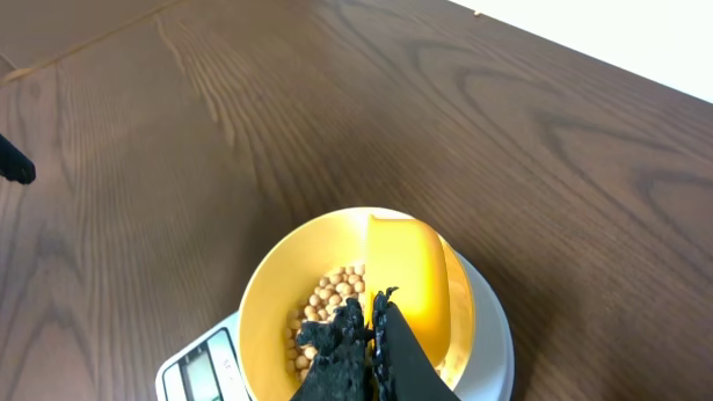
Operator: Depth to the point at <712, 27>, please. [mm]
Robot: 285 mm.
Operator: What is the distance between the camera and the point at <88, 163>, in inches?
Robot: 18.3 in.
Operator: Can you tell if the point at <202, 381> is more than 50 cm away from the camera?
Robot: Nope.
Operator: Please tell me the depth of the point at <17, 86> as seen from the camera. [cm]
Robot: 66.3 cm.
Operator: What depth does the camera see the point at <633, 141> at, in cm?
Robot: 30.7 cm.
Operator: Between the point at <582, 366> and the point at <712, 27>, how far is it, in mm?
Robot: 277 mm.
